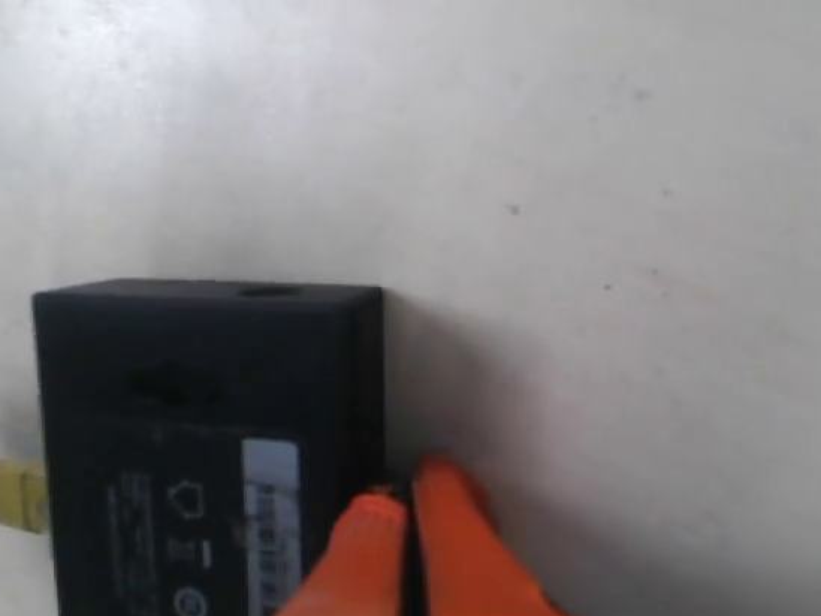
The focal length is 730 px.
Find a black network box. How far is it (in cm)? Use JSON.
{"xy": [213, 410], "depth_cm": 11.3}
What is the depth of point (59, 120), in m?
0.154
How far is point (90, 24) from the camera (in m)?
0.146
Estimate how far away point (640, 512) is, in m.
0.113
